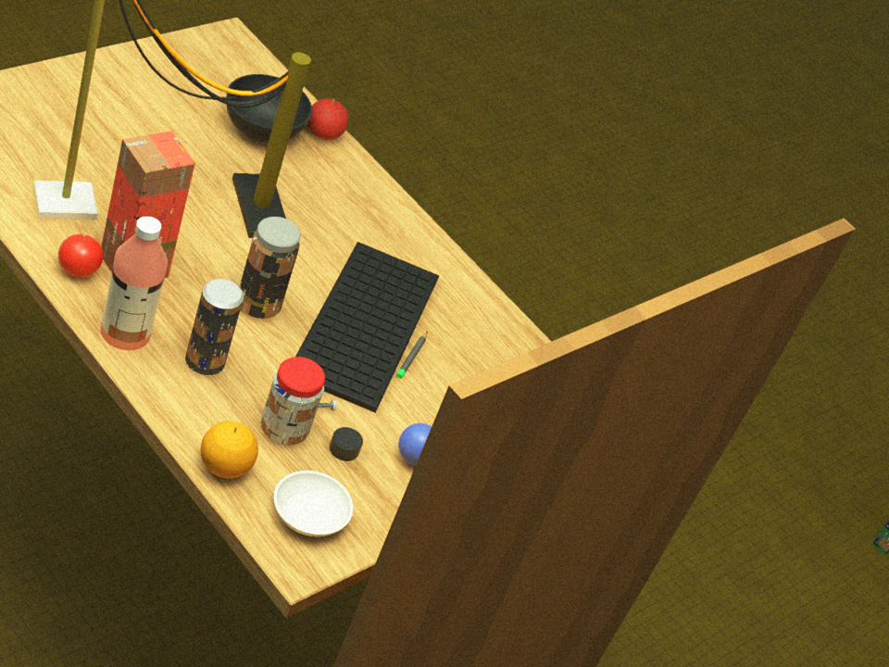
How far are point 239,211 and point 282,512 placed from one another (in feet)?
1.85

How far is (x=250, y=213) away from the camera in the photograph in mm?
2497

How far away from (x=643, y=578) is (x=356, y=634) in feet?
2.25

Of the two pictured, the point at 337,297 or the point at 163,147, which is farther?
the point at 337,297

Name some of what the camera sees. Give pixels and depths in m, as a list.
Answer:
- keyboard (367, 324): 2.398 m
- jar (293, 400): 2.160 m

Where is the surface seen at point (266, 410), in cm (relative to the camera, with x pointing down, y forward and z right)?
(9.9, 220.3, -22.8)

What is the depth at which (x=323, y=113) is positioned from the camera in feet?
8.69

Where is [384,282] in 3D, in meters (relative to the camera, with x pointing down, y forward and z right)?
(-0.074, 2.473, -0.086)

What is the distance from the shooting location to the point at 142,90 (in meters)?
2.65

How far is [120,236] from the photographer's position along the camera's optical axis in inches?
90.64

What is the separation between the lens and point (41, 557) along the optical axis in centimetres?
306.4

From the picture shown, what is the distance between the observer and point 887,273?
14.402 ft

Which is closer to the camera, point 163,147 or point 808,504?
point 163,147

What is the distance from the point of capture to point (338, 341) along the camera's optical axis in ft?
7.74

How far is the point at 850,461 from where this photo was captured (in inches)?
151.40

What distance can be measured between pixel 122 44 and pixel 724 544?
1635 mm

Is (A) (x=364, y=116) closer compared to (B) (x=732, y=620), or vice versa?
(B) (x=732, y=620)

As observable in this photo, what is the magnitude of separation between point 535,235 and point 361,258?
1.65m
